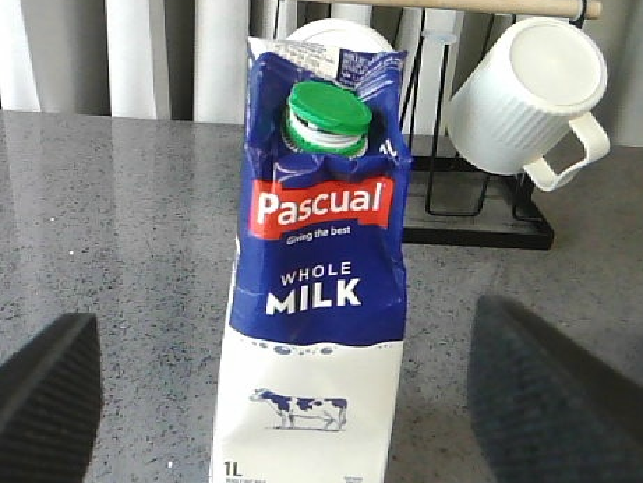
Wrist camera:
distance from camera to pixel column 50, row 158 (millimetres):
591
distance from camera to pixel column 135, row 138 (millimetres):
637
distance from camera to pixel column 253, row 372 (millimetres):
265
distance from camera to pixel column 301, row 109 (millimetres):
225
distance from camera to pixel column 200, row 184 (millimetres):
572
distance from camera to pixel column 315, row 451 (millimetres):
295
